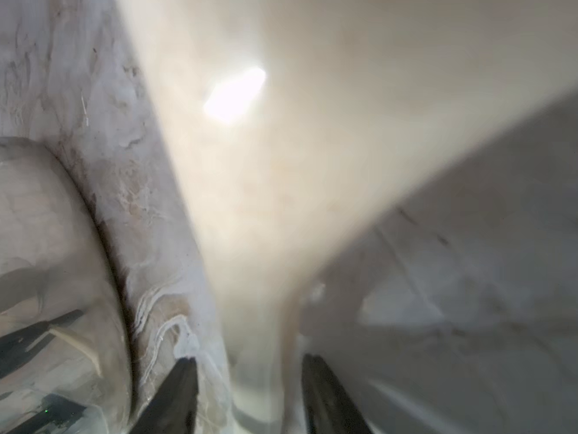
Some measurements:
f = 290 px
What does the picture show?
A close-up of a glossy cream-coloured object that narrows to a neck between two dark gripper fingertips, with a shiny rounded object to the left on a pale, marked surface.
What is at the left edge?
A shiny, rounded, reflective object
What's the difference between how far the point at column 256, row 402 is and how far the point at column 469, row 358 is from the camera? In mm, please.
About 48 millimeters
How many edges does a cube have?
Twelve
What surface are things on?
A pale, greyish surface with marks
Which is nearer to the camera, would you say: the point at column 179, row 400 or the point at column 80, row 274?
The point at column 179, row 400
